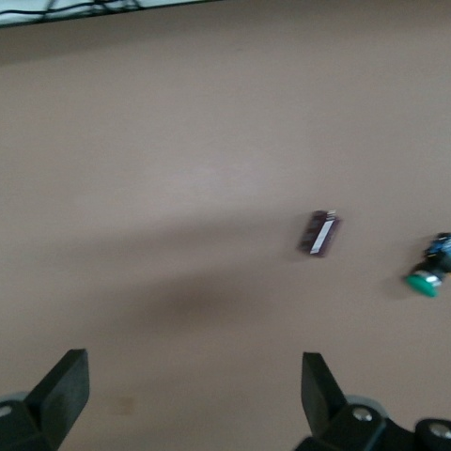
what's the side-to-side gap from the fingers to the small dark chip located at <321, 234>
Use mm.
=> Right 128 millimeters
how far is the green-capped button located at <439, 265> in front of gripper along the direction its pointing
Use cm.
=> 26.7 centimeters
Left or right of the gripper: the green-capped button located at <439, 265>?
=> Right
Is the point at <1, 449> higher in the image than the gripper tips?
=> No
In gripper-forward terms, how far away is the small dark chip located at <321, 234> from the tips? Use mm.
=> 260 millimeters
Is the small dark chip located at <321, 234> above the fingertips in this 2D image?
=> Yes
